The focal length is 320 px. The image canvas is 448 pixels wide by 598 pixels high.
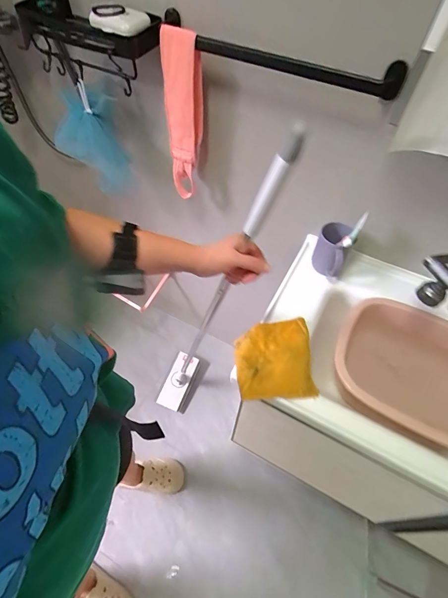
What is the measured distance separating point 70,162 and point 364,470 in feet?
4.358

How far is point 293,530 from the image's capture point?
115.9 cm

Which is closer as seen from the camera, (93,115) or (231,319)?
(93,115)

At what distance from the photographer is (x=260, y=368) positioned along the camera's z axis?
65.3 cm

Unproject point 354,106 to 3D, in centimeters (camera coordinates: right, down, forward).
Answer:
(23.1, -34.2, 57.6)

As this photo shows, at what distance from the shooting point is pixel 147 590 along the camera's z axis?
1057 millimetres

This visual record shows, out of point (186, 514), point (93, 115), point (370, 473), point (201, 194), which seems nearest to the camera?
point (370, 473)

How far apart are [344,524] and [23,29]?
1.760 meters

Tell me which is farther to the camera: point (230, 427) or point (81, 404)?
point (230, 427)

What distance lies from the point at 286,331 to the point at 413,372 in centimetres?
31.5

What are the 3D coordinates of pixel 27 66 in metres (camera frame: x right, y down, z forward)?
(-0.517, -0.612, 0.852)

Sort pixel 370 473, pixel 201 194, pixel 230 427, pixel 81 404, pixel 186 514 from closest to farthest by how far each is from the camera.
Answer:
pixel 81 404, pixel 370 473, pixel 201 194, pixel 186 514, pixel 230 427

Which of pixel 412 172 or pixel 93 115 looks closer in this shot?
pixel 412 172

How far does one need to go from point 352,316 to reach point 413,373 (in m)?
0.182

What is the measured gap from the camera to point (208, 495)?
122.7cm

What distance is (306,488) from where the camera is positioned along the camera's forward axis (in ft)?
4.074

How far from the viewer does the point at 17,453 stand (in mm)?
193

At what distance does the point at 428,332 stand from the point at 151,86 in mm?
890

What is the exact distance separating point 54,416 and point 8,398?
3.7 cm

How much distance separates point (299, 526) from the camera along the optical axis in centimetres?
116.6

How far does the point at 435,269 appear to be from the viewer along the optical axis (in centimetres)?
58.8

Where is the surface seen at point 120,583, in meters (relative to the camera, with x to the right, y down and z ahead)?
(-0.336, 0.921, 1.048)

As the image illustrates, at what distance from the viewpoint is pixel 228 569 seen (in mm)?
1094
